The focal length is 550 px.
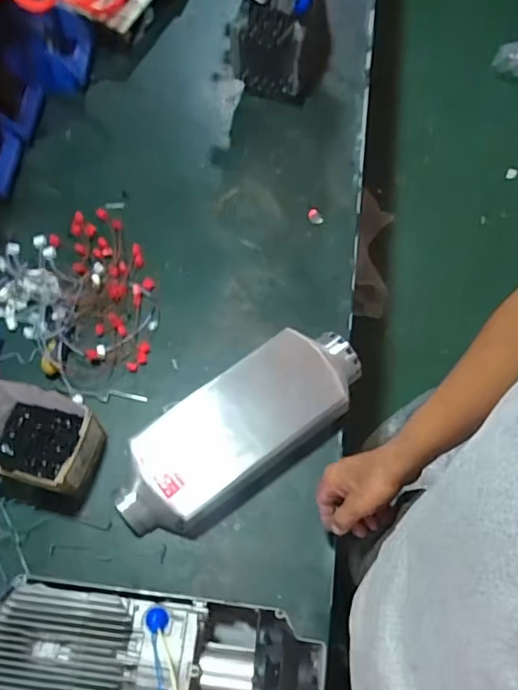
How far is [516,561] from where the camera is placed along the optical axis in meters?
0.23

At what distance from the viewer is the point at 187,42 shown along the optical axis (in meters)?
1.13

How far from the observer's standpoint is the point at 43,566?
2.244ft

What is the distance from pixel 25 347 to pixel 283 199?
49.3 cm

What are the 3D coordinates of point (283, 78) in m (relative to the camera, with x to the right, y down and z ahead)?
(0.039, -0.443, 1.028)

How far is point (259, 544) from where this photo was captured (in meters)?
0.71

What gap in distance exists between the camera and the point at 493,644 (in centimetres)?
23.1

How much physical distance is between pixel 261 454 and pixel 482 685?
486 mm

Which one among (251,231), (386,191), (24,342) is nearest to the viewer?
(24,342)

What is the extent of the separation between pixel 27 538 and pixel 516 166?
1.90 m

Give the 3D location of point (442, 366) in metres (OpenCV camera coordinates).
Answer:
(0.567, 0.080, 1.743)

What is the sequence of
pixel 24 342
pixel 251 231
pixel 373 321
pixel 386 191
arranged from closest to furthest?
pixel 24 342 → pixel 251 231 → pixel 373 321 → pixel 386 191

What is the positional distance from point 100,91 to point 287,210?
41.1 cm

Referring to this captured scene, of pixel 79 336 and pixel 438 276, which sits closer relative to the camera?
pixel 79 336

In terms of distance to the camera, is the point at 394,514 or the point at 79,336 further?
the point at 79,336

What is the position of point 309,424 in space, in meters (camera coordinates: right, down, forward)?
(0.067, 0.112, 0.734)

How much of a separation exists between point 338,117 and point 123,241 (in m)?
0.45

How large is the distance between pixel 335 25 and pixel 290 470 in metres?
0.80

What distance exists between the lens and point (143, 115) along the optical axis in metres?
1.05

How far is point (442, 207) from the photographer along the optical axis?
1.92m

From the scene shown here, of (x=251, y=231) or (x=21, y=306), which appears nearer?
(x=21, y=306)

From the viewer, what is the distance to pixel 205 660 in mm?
524

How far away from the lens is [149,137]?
105.9 centimetres
